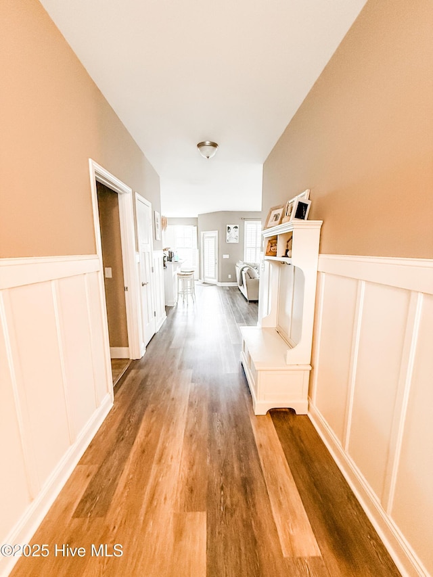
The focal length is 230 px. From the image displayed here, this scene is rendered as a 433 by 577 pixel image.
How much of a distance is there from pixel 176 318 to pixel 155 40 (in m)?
3.84

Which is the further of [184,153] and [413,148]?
[184,153]

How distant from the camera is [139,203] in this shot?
2973mm

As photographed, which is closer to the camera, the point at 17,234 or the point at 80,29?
the point at 17,234

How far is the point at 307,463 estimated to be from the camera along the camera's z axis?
147 cm

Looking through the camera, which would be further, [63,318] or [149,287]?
[149,287]

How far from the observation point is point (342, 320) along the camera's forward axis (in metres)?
1.44

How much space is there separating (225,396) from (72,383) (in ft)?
4.17

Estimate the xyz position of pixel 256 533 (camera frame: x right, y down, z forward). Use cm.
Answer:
(19, 116, 111)

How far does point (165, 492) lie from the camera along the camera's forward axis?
130cm

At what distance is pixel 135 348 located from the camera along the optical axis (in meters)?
2.92

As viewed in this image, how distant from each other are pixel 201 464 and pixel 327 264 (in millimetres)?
1546

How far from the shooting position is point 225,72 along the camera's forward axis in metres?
1.70

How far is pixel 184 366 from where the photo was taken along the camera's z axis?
8.99 feet

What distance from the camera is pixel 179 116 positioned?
2256 millimetres

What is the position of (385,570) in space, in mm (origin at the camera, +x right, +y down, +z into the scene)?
(702, 1174, 973)

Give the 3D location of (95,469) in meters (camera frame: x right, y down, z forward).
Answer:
(-0.76, 1.13, 1.46)

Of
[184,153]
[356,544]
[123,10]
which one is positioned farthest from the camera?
[184,153]

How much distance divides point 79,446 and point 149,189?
3.18 metres

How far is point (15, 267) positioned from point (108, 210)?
184 cm

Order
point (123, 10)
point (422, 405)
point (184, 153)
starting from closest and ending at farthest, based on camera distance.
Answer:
point (422, 405) → point (123, 10) → point (184, 153)

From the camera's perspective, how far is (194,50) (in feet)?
4.97

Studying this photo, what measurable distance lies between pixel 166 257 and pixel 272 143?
3.56 metres
